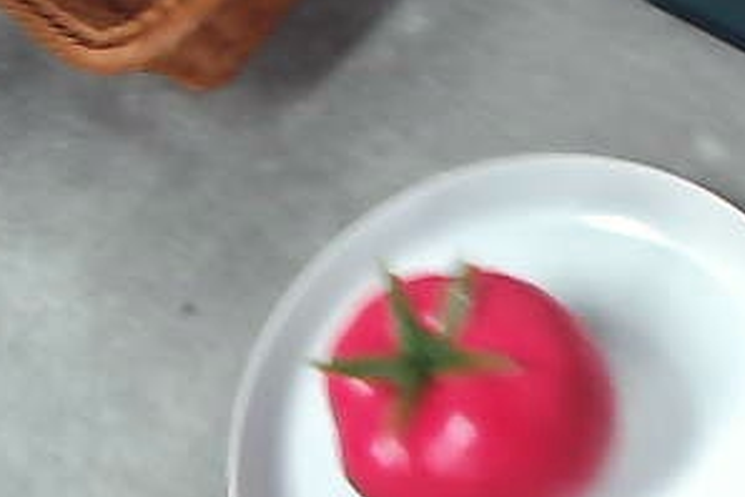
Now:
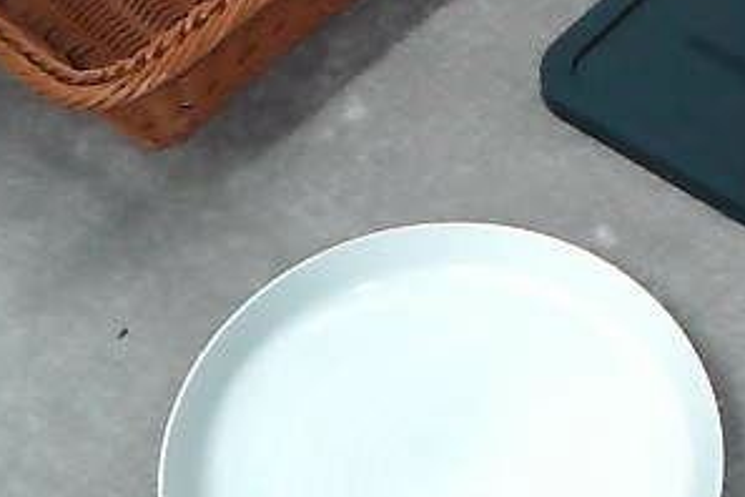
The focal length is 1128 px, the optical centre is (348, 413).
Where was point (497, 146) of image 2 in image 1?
[581, 49]
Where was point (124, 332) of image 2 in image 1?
[188, 309]
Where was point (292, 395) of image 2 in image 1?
hidden
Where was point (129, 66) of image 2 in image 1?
[151, 19]
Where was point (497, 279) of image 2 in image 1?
[586, 219]
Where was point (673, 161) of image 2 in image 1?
out of view
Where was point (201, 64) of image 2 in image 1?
out of view
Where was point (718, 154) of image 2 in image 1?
out of view
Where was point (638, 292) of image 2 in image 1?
out of view
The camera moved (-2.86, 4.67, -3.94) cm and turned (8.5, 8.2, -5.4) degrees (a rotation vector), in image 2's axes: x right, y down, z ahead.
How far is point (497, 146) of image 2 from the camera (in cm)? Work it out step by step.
Match in image 1: (581, 49)
Lens distortion: small
Corrected for the turn = (581, 49) rotated by (-8.5, -8.2, 5.4) degrees = (435, 247)
Disparity in y = 247 - 146 = 101 px
Pixels from centre = 247 - 413 = -166 px
Depth = (focal length × move down - pixels from centre × move ahead) / disparity = (1128 × 4.67 - (-166) × (-3.94)) / 101 = (5267.76 - 654.04) / 101 = 4613.72 / 101 = 45.7 cm
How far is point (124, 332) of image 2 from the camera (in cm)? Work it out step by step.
Match in image 1: (188, 309)
Lens distortion: small
Corrected for the turn = (188, 309) rotated by (-8.5, -8.2, 5.4) degrees = (23, 453)
Disparity in y = 453 - 332 = 121 px
Pixels from centre = 453 - 413 = 40 px
Depth = (focal length × move down - pixels from centre × move ahead) / disparity = (1128 × 4.67 - 40 × (-3.94)) / 121 = (5267.76 - (-157.6)) / 121 = 5425.36 / 121 = 44.8 cm
